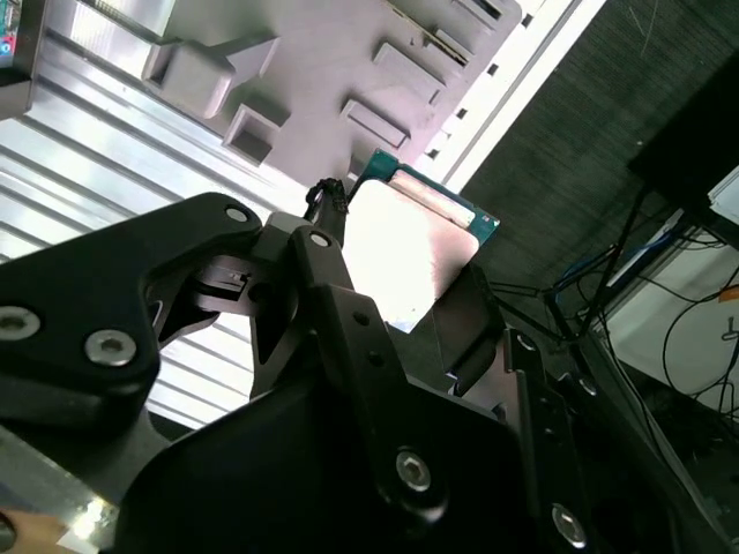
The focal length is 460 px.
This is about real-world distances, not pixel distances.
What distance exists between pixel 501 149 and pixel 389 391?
4.096 feet

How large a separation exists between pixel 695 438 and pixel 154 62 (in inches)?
80.19

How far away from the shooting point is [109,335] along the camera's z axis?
0.065 meters

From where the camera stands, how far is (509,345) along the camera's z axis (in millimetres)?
116

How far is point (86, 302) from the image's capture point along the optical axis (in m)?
0.067

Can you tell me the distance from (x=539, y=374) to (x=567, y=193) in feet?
4.261

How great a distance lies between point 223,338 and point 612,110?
3.684ft

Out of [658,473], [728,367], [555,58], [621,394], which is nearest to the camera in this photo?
[658,473]

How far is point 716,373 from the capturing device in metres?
1.441

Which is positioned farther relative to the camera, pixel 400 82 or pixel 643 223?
pixel 643 223

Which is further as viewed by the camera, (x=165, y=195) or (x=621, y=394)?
(x=621, y=394)

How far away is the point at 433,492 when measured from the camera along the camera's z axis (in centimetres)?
6.3

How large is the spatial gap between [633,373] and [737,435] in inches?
19.94

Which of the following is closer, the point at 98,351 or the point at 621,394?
the point at 98,351

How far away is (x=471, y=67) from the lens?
346mm

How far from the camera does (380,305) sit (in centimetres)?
15.8

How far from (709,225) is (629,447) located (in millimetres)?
1049

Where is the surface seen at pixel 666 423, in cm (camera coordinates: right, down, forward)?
(107.8, 54.0, 163.2)

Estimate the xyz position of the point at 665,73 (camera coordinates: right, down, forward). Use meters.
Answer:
(0.725, -0.488, 1.101)

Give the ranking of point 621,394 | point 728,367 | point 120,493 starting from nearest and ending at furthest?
point 120,493
point 621,394
point 728,367

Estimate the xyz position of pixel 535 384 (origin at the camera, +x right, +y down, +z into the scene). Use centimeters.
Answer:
(3.6, 2.4, 9.9)

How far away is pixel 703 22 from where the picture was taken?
3.416 ft

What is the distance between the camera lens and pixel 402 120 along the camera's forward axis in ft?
1.208
